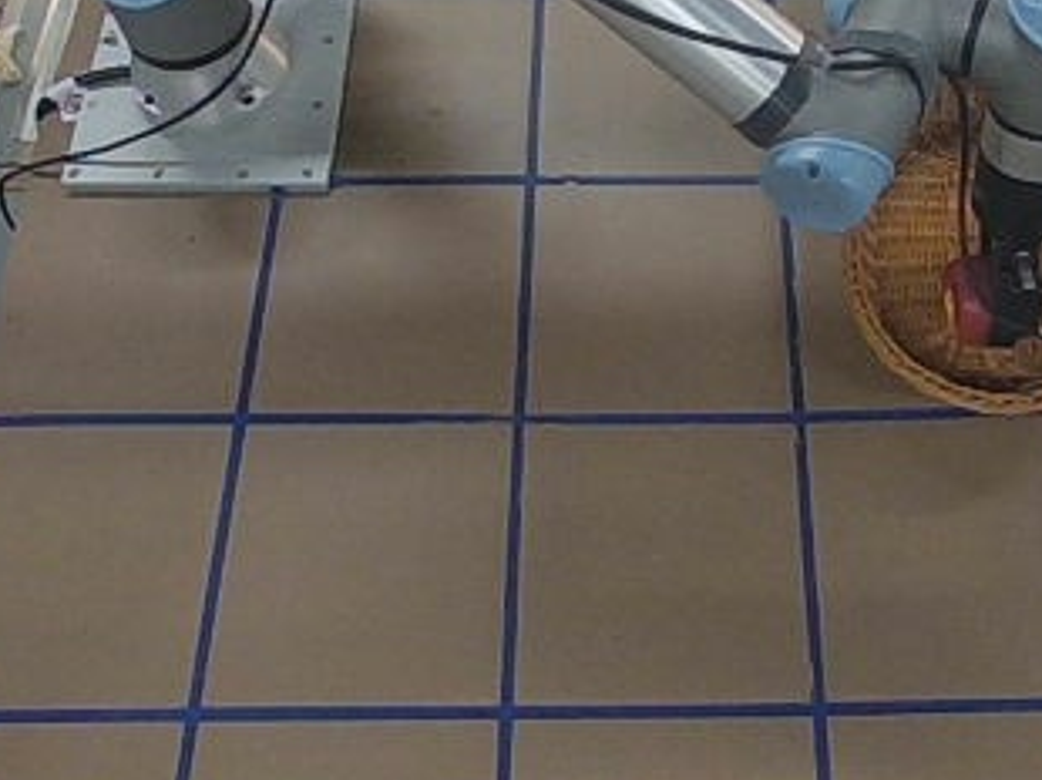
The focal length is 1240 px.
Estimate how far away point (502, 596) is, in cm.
98.9
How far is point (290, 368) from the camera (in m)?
1.088
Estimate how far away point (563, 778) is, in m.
0.924
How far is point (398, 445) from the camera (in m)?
1.054
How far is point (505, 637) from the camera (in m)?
0.975
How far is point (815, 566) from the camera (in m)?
1.000
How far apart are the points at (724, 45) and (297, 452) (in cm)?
54.3
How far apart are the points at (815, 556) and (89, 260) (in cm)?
70.8
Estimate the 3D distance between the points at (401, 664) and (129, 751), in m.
0.208
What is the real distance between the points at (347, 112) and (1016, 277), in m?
0.663
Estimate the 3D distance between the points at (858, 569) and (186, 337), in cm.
61.6
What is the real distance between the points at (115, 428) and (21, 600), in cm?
15.1
